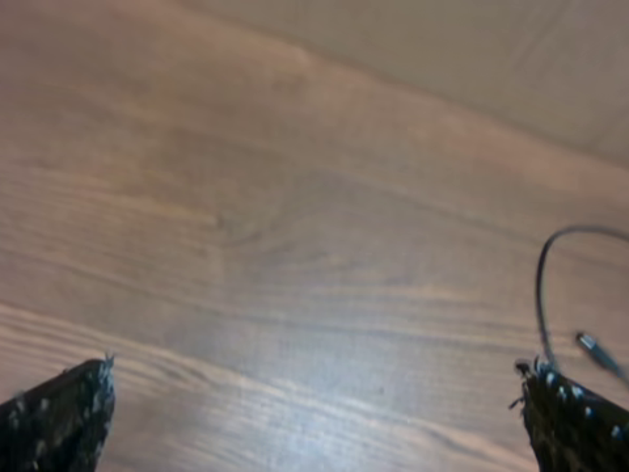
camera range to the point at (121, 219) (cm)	36.3
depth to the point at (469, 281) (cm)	40.8
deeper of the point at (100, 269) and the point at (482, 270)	point at (482, 270)
